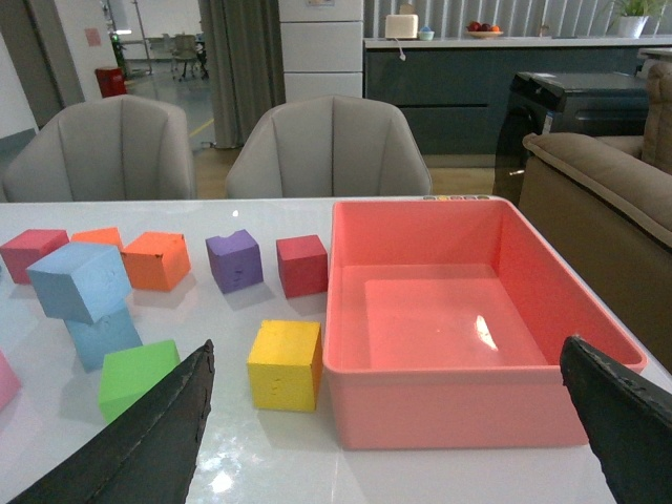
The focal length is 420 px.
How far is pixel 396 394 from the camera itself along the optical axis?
321 mm

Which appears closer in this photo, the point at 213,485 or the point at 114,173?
the point at 213,485

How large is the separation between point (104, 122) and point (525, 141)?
1477 millimetres

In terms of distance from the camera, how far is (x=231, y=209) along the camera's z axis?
0.839m

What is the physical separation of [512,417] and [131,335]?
397 mm

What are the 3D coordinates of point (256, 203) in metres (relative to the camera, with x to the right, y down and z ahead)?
(-0.165, -0.111, 0.860)

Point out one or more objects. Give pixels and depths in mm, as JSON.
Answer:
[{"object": "pink bin", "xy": [453, 395], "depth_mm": 322}, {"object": "green block", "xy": [137, 378], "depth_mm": 358}]

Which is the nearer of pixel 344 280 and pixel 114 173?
pixel 344 280

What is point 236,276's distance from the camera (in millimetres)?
576

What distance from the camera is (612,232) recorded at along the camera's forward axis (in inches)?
45.35

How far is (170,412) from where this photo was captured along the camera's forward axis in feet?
0.254

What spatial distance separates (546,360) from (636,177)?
3.045 feet

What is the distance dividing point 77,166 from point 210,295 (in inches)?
30.46

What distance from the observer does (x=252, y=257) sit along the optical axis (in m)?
0.575

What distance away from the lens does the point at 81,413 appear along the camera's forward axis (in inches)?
16.13

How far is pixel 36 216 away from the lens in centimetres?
83.5

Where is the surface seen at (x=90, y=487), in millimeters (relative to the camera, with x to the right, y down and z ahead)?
(-36, 34, 61)

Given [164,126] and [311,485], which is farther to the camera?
[164,126]
